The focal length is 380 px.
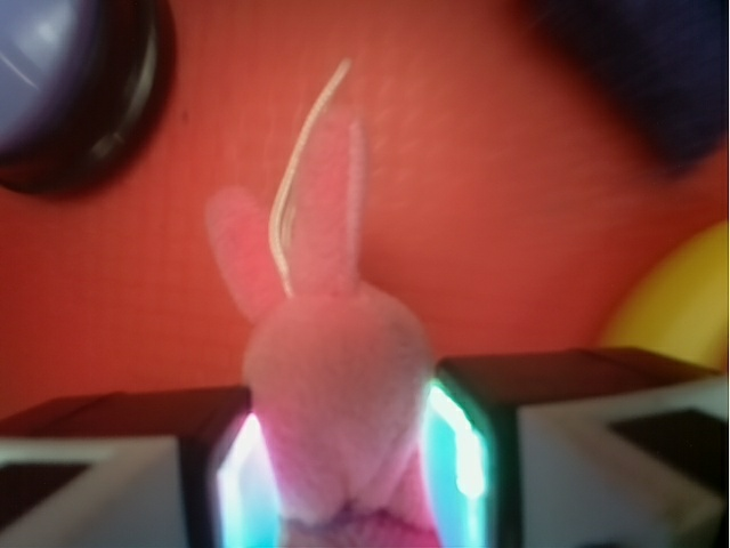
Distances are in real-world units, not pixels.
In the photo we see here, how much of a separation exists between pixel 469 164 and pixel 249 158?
68 millimetres

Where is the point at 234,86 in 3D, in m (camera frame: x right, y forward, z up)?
(-0.036, 0.119, 0.062)

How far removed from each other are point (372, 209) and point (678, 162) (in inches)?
3.50

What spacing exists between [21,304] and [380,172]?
145 millimetres

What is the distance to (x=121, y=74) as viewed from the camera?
0.337 ft

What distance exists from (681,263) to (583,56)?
6.5 cm

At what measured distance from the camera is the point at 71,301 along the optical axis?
13.3 centimetres

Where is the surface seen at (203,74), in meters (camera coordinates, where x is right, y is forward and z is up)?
(-0.047, 0.119, 0.067)

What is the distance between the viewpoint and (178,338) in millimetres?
127

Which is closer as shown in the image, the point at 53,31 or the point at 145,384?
the point at 53,31

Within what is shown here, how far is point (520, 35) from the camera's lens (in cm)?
10.3

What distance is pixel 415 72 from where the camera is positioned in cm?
11.1

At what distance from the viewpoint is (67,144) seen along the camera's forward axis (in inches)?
4.13

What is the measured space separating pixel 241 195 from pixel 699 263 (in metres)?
0.14

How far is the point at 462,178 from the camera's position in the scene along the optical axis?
0.366 feet

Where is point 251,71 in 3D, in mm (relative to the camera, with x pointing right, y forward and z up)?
(-31, 118, 67)

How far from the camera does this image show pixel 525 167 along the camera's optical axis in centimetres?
10.9

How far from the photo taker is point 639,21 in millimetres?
89

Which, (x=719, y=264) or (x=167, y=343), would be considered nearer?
(x=719, y=264)

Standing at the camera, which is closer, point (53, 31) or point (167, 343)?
point (53, 31)
